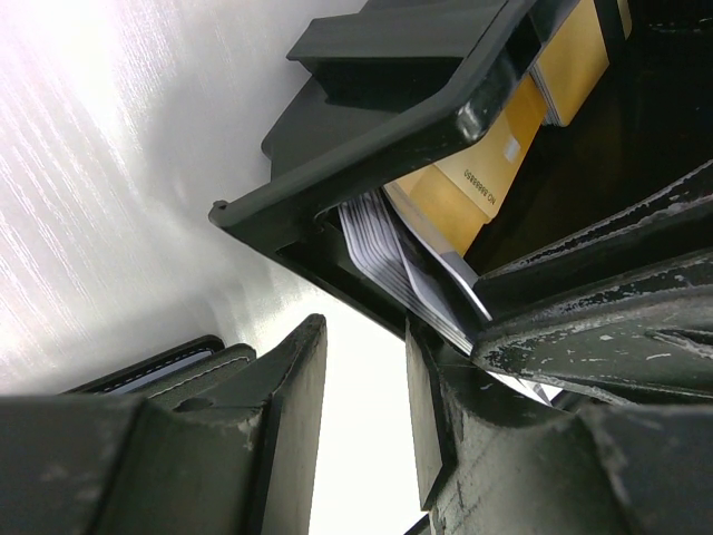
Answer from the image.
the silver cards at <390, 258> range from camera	10.7 centimeters
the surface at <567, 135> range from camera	18.6 centimeters
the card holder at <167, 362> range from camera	13.6 centimeters
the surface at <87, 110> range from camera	10.4 centimeters
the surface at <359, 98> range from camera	10.1 centimeters
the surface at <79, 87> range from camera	10.2 centimeters
